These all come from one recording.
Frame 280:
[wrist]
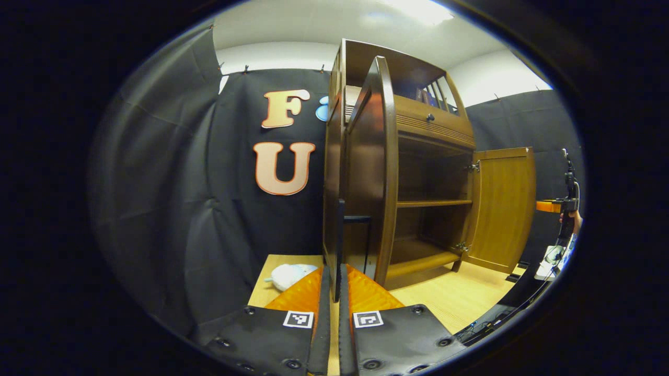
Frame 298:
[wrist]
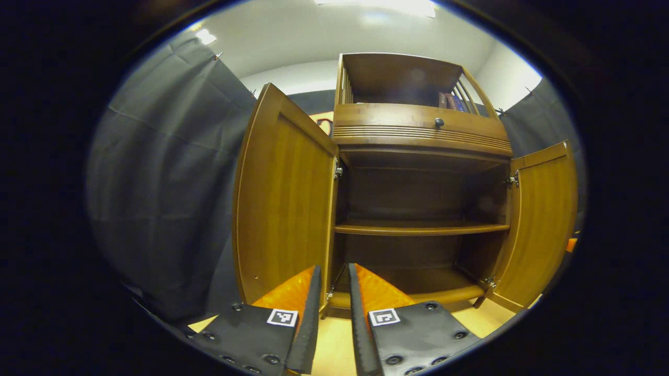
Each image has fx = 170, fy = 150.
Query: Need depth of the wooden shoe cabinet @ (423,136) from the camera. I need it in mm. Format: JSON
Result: {"value_mm": 368}
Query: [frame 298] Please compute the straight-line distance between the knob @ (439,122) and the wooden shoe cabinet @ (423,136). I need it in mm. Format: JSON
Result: {"value_mm": 67}
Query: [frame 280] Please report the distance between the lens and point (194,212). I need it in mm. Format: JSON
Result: {"value_mm": 605}
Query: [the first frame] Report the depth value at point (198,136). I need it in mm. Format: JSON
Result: {"value_mm": 620}
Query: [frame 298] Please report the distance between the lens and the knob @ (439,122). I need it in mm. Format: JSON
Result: {"value_mm": 343}
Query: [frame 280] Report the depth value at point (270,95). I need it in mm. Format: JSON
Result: {"value_mm": 830}
